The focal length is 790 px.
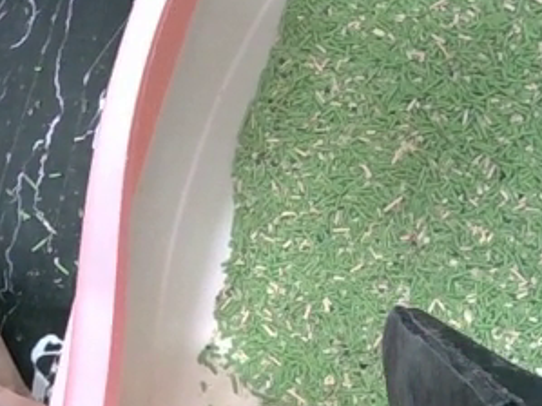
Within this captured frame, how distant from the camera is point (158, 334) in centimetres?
35.6

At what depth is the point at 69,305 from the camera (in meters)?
0.408

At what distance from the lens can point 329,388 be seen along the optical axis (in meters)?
0.354

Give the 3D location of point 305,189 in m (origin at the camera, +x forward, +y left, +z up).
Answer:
(0.366, -0.015, 0.006)

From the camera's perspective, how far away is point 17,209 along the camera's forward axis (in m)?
0.424

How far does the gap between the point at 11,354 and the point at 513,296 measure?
0.257 meters

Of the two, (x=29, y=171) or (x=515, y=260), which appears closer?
(x=515, y=260)

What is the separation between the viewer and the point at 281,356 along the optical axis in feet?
1.191

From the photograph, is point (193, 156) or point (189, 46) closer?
point (189, 46)

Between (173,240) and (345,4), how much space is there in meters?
0.134

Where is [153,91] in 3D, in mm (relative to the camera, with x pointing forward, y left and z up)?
(254, 39, 36)

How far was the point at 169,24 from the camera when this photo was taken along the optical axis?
25.2 cm

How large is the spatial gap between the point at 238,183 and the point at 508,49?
0.132 metres

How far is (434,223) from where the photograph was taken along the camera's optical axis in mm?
350

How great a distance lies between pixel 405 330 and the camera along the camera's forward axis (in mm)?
137

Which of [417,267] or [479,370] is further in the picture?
[417,267]

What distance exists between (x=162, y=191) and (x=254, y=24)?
0.091 meters

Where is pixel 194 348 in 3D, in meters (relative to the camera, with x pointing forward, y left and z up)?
(0.377, 0.037, -0.071)

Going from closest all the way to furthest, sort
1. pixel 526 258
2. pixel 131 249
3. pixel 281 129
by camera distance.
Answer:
pixel 131 249, pixel 526 258, pixel 281 129

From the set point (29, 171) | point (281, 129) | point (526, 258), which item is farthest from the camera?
point (29, 171)

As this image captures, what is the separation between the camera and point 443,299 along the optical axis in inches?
13.56

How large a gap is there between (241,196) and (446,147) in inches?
3.76

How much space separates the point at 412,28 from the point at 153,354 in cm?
18.7
